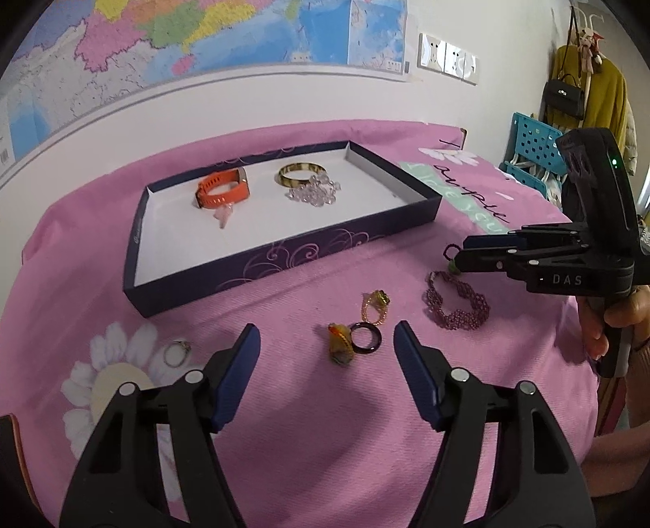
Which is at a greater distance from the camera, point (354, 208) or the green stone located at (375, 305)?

Point (354, 208)

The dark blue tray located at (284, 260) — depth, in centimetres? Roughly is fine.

19cm

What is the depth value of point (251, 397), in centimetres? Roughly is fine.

12cm

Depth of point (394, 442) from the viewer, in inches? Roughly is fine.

4in

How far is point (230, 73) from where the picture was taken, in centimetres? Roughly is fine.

28cm

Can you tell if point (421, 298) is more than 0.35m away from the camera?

No

